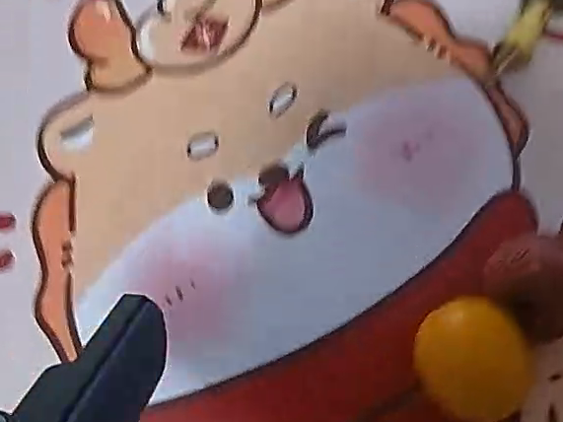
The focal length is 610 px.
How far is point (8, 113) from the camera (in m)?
0.20
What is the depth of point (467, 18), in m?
0.23
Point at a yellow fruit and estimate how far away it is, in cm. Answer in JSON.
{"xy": [472, 352], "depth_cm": 15.3}
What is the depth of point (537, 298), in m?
0.16
